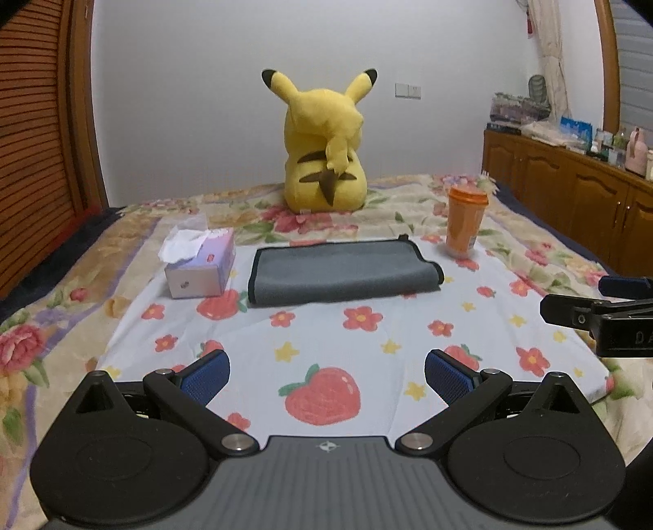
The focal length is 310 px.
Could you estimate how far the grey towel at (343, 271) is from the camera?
roughly 0.475 m
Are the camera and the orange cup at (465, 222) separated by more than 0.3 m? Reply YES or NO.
YES
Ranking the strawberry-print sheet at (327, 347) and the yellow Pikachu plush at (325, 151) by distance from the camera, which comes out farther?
the yellow Pikachu plush
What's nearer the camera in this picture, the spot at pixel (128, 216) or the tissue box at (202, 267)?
the tissue box at (202, 267)
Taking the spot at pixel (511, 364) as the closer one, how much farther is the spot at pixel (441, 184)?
roughly 0.728 m
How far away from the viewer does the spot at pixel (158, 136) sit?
roughly 1.409 m
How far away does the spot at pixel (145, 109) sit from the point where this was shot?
roughly 1.300 m
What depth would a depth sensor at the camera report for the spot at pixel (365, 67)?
roughly 1.407 m
